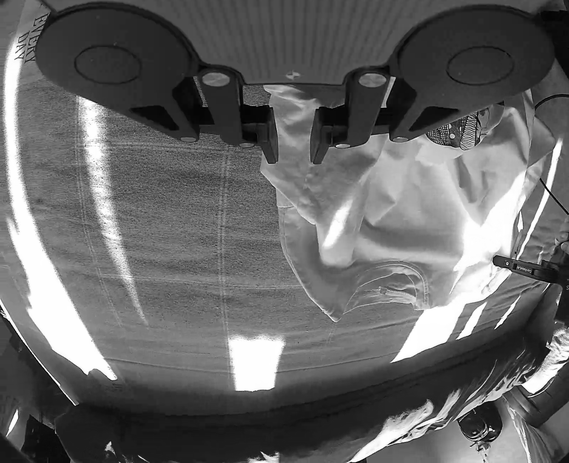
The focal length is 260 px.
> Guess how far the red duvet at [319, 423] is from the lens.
About 47.0 cm from the camera.
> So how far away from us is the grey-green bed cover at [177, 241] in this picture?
I'd estimate 26.0 cm.
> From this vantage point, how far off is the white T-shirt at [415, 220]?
About 27.8 cm.
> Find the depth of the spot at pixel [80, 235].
Its depth is about 23.0 cm.
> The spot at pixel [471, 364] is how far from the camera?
Approximately 61.3 cm.
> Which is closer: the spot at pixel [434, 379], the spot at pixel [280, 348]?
It's the spot at pixel [280, 348].
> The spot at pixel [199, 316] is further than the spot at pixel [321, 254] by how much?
The spot at pixel [199, 316] is farther by 6.1 cm.
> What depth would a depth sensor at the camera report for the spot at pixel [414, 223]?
Somewhere near 28.0 cm.
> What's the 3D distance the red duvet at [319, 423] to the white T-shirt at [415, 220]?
Approximately 51.1 cm.
